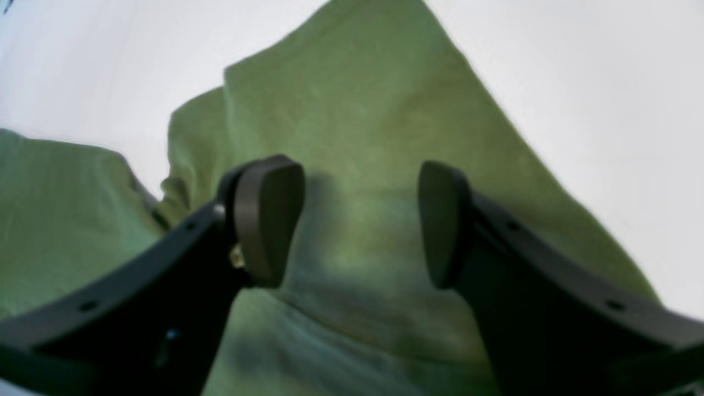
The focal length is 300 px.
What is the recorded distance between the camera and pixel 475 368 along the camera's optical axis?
11.1 centimetres

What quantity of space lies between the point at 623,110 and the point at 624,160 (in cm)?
1.9

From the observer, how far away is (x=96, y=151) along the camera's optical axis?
0.233 metres

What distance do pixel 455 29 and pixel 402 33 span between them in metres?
0.025

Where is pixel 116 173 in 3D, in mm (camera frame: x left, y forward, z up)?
(169, 215, 18)

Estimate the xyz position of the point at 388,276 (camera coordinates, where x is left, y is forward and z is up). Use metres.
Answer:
(-0.015, 0.131, -0.034)

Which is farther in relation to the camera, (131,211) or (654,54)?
(131,211)

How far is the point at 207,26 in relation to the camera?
0.213 metres

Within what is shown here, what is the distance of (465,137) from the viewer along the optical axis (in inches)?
5.06

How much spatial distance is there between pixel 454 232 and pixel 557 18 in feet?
0.358

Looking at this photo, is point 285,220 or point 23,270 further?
point 23,270

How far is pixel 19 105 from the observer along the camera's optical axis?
316mm

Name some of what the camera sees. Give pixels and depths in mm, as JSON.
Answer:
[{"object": "sleeve cloth", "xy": [357, 110], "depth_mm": 152}]

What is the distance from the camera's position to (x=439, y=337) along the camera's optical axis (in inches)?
4.64

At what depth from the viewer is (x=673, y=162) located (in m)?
0.101

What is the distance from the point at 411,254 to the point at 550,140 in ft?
0.232

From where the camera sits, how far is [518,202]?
11.6 cm

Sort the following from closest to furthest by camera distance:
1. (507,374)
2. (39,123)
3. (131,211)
(507,374), (131,211), (39,123)
